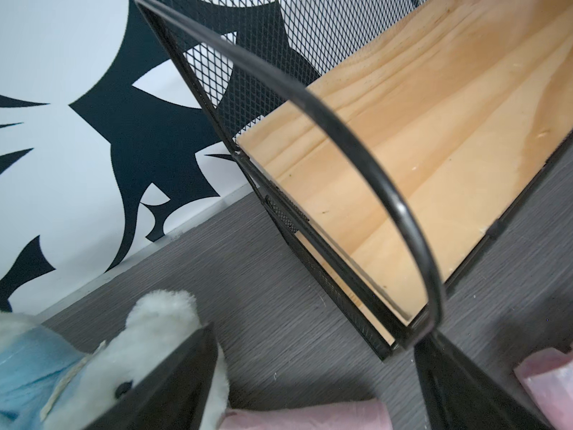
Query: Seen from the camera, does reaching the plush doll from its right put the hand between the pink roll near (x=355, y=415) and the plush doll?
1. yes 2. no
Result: 1. yes
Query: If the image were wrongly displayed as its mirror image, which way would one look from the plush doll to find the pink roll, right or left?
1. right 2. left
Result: 2. left
